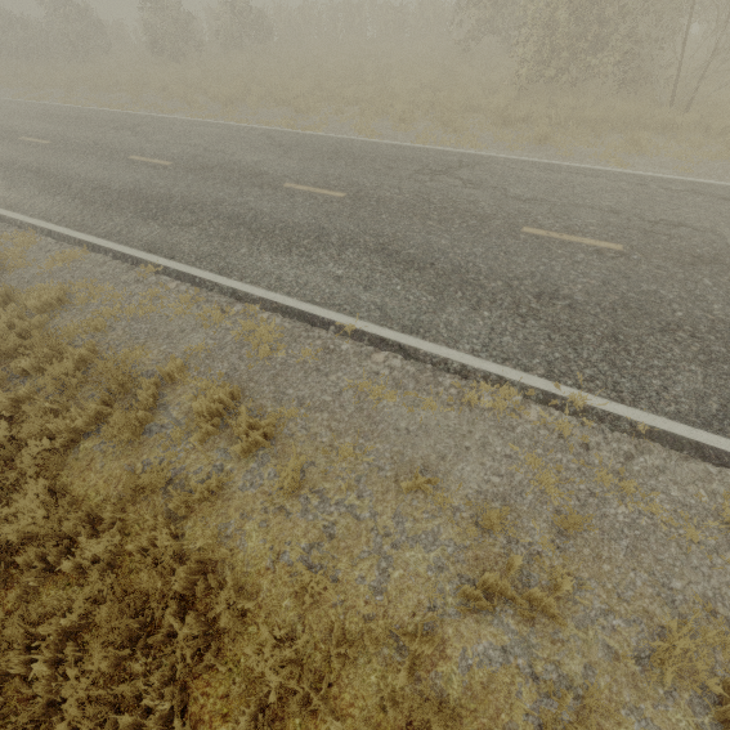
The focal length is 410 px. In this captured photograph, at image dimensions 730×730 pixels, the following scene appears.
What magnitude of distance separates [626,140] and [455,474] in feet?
36.1

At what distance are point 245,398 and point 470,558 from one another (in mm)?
3730

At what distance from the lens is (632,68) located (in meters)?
13.7

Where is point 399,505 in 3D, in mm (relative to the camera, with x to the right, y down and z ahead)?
(406, 1644, 4726)

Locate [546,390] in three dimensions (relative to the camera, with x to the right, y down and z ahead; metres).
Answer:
(2.45, 0.36, 5.52)

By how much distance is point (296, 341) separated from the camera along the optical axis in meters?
6.82

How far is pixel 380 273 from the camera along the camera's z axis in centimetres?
756

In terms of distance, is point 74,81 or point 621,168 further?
point 74,81

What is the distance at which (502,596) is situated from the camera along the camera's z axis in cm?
398

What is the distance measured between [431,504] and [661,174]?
9.62 meters

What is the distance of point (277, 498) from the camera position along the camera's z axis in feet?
16.1

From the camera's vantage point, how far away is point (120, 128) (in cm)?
1493

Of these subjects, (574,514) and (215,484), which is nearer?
(574,514)

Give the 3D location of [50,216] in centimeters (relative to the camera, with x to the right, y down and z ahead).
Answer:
(-785, -367, 1051)

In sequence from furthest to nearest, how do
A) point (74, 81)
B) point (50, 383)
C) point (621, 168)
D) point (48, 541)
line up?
point (74, 81)
point (621, 168)
point (50, 383)
point (48, 541)

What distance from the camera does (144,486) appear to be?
502 centimetres

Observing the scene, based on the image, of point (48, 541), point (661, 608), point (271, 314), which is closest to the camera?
point (661, 608)

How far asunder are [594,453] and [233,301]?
20.6 ft

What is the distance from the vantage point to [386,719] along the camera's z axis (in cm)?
353

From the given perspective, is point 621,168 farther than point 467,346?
Yes

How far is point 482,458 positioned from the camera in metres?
5.05

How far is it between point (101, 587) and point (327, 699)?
94.5 inches

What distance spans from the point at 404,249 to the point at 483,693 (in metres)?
6.80
